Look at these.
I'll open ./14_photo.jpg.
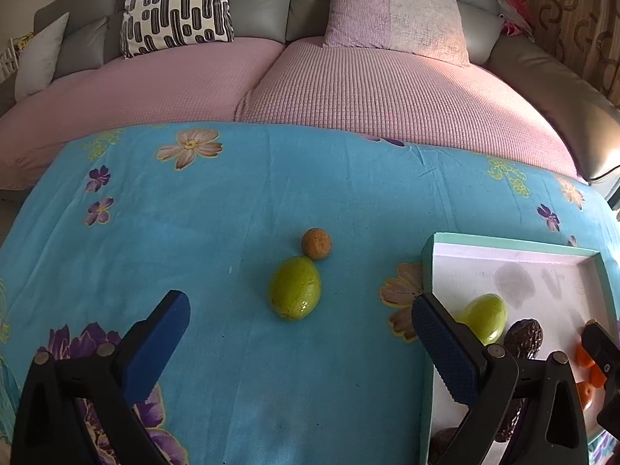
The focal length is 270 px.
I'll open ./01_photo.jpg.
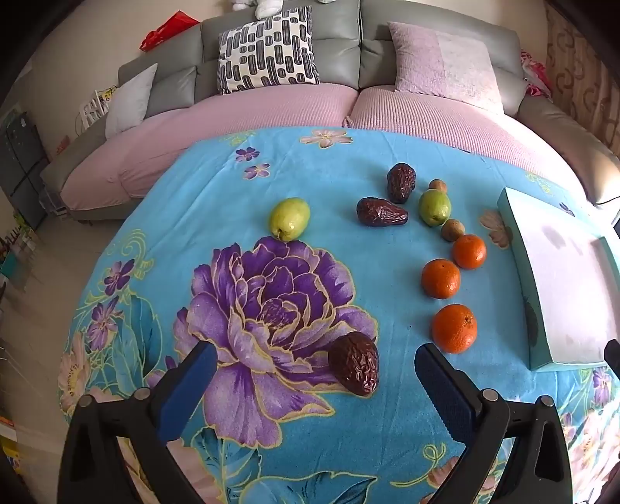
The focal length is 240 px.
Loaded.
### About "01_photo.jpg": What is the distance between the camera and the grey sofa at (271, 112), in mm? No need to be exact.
482 mm

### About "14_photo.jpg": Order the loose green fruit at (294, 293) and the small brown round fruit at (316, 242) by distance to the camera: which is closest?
The loose green fruit

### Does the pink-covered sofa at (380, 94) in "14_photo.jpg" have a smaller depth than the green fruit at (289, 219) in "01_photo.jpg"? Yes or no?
No

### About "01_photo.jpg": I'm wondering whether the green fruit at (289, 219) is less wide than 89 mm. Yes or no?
Yes

